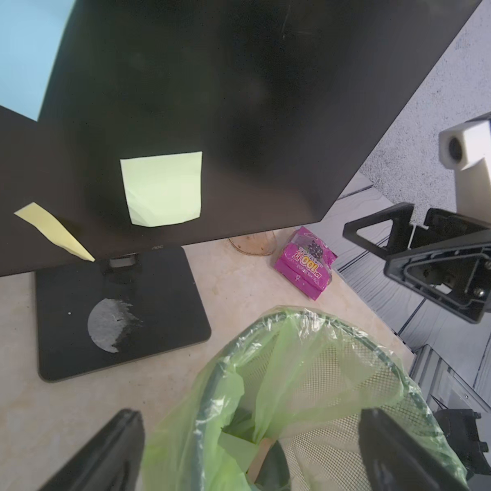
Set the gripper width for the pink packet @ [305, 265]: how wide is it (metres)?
0.136

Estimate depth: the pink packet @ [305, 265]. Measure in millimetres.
632

